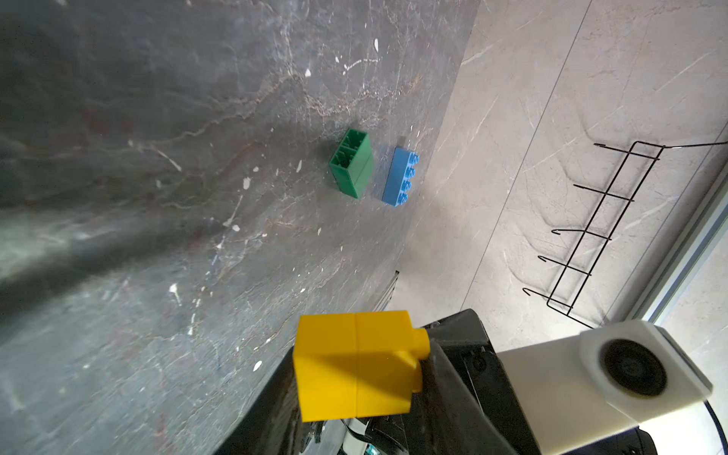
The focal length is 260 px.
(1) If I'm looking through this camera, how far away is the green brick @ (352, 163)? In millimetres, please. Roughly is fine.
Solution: 171
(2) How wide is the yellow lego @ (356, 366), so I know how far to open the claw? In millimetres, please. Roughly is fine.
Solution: 41
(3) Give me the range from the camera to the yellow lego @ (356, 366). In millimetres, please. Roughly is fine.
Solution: 82
